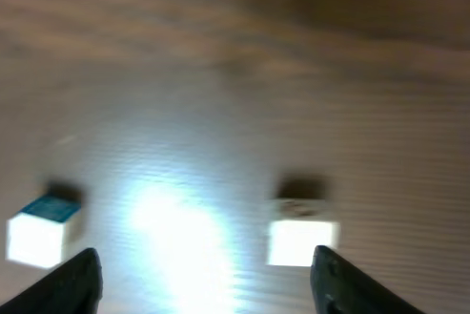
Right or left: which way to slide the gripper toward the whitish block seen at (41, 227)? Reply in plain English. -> From what I can see, left.
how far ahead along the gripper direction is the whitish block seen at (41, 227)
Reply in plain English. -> It's 81 millimeters.
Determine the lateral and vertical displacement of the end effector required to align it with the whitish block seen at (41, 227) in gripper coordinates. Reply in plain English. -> Go 97 millimeters left and 44 millimeters down.
